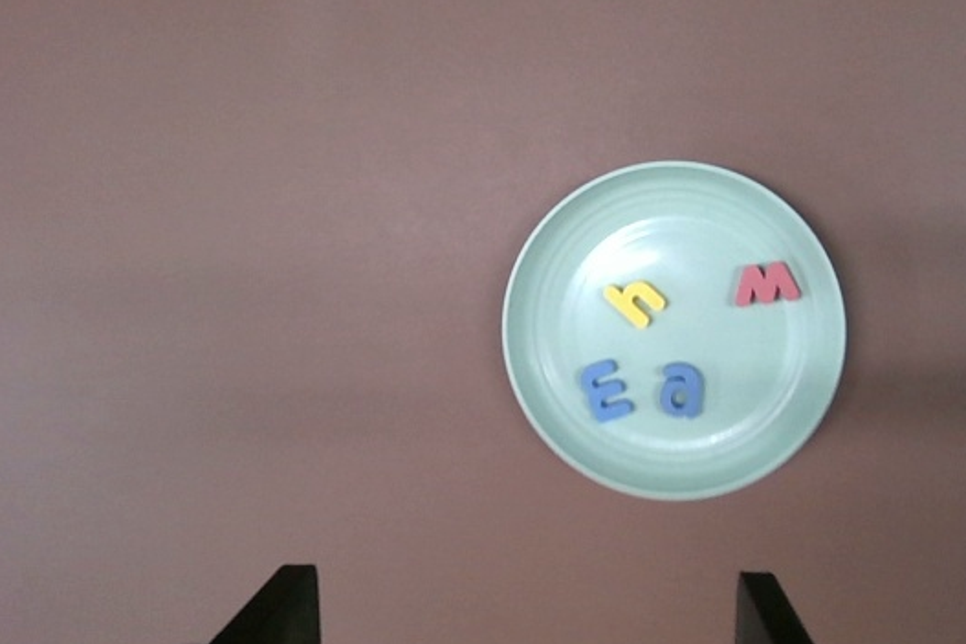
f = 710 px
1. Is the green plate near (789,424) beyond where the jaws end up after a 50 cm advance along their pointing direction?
no
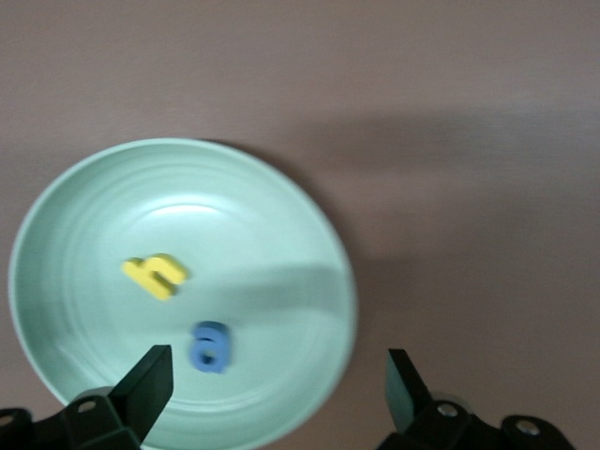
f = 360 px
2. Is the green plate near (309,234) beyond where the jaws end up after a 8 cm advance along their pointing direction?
no
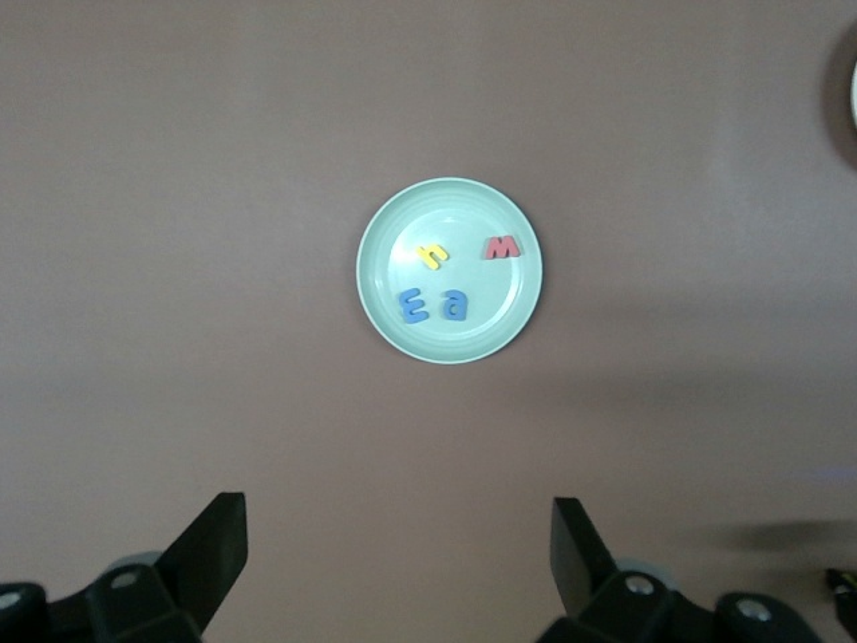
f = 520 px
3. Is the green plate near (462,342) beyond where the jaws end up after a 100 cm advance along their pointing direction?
no
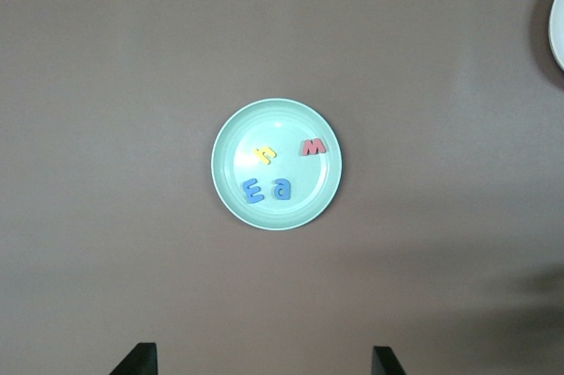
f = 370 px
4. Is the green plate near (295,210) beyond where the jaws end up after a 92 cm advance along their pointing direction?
no
